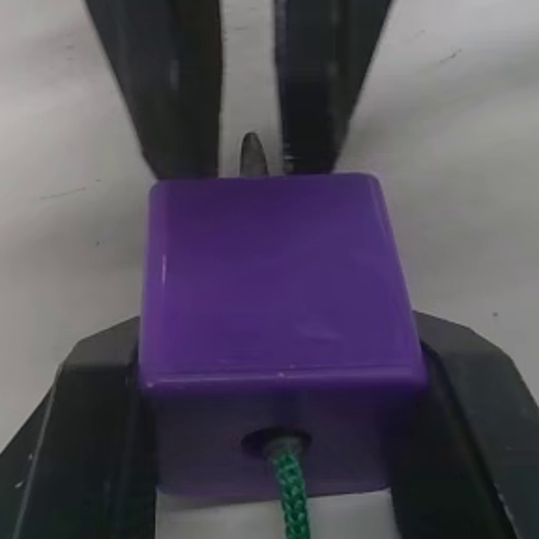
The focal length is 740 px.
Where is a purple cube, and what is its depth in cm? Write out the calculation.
Position in the image: (279, 328)
Endpoints: (139, 345), (416, 331)
Apparent span = sqrt((416 - 139)^2 + (345 - 331)^2) = 277 px
Real span: about 2.8 cm
Distance = focal length * real span / apparent span = 740 * 2.8 / 277 = 7.5 cm
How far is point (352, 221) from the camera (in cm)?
8.5
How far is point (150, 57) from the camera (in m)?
0.094
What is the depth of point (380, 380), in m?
0.072
